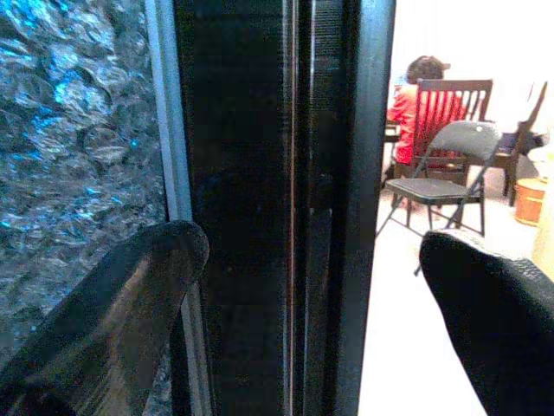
From the camera, how far is the point at (162, 81)? About 4.1 in.
Is the point at (285, 197) further back in the scene than the point at (156, 291)? yep
Guess how far the point at (434, 251) is from the lens. It's 3.8 in away.
